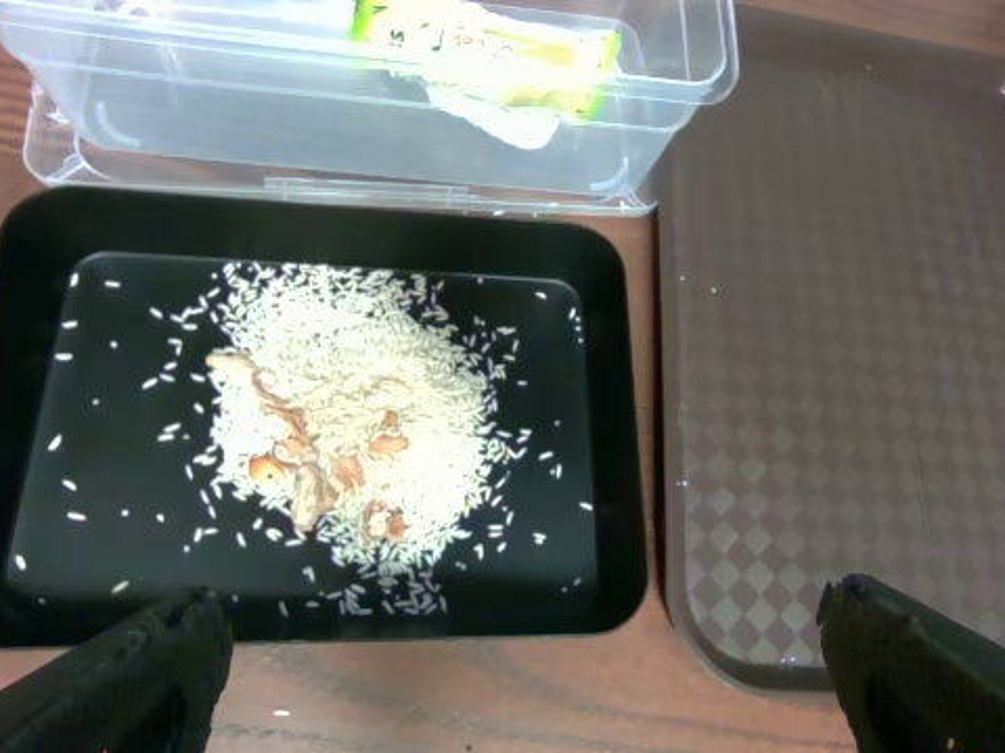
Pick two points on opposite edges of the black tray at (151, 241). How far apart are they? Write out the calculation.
True size ≈ 19.3 cm
Edge pixels: (268, 203), (277, 638)
Size in pixels = √((277 − 268)² + (638 − 203)²) = 435 px
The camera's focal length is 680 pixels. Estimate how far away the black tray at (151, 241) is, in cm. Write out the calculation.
Depth = focal length × true size / size in pixels = 680 × 19.3 / 435 = 30.2 cm
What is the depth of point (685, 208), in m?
0.390
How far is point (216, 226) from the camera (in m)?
0.317
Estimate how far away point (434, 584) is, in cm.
29.8
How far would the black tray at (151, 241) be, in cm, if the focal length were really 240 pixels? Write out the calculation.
Depth = focal length × true size / size in pixels = 240 × 19.3 / 435 = 10.6 cm
